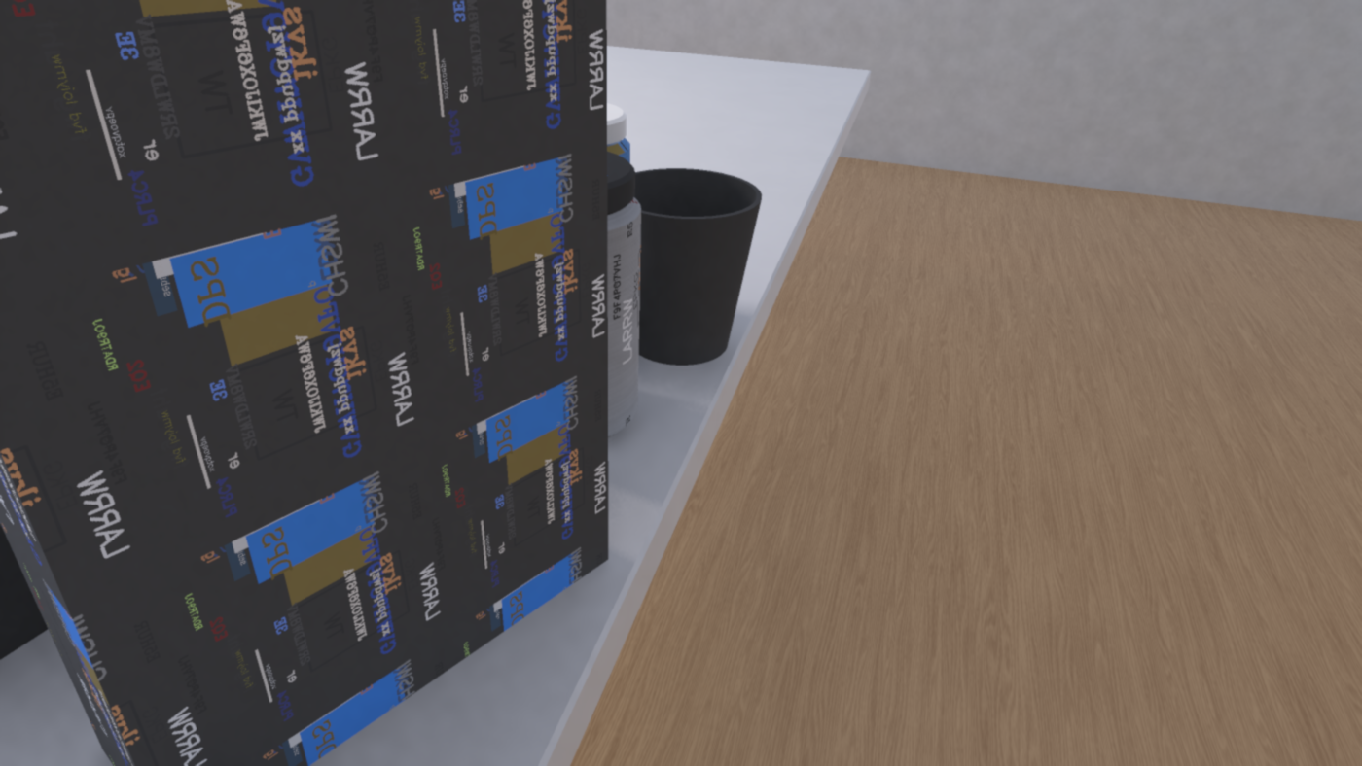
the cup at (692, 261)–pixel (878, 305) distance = 160.6 centimetres
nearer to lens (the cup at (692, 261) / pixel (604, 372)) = Pixel (604, 372)
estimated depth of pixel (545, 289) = 29.4 centimetres
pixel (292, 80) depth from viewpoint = 20.6 centimetres
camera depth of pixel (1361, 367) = 185.8 centimetres
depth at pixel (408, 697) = 31.6 centimetres
